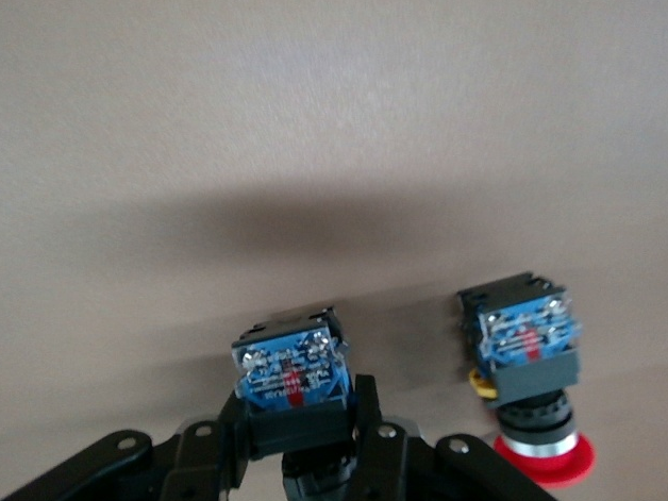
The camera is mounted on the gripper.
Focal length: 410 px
What's the camera's distance to the spot at <4, 334>? roughly 176 millimetres
At what distance from the camera does the button seen at <291, 382> appear? roughly 134 millimetres
Camera-to-spot at <462, 390> range? roughly 186 millimetres
